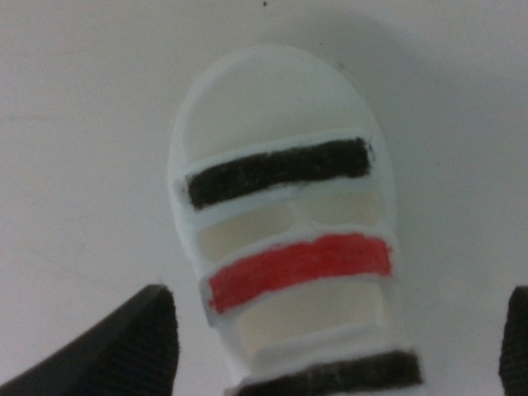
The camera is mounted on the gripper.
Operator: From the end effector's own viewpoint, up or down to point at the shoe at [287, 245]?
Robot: Up
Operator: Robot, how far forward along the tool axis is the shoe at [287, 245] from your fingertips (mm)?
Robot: 10 millimeters
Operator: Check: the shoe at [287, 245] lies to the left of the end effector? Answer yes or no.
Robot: Yes
